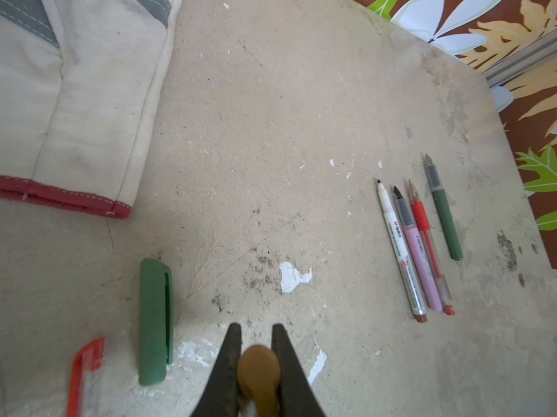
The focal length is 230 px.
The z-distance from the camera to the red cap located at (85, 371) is 4.1 inches.
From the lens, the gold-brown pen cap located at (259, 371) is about 2.5 inches away.
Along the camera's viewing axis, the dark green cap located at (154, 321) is 4.6 inches out.
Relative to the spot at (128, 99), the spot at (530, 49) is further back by 15.3 inches.
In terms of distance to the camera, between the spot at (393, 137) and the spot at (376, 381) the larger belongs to the spot at (393, 137).
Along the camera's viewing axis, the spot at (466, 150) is 15.4 inches out.
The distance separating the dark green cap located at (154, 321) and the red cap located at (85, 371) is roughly 1.4 inches.
